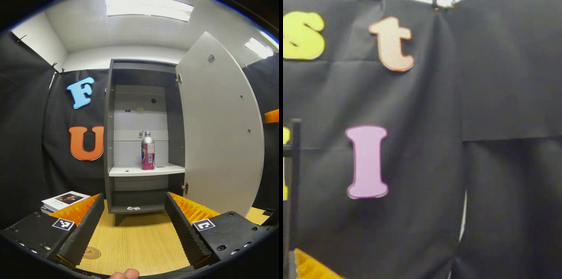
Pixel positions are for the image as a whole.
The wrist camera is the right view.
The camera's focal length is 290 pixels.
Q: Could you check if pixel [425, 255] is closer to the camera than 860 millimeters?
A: nope
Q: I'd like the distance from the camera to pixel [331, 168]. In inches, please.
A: roughly 40.3 inches
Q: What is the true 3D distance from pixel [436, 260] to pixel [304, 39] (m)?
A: roughly 1.214 meters
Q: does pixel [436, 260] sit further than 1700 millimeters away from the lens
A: nope
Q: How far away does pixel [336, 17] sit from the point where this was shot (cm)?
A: roughly 109.4 centimeters
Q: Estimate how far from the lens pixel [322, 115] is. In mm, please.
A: roughly 1031 millimeters
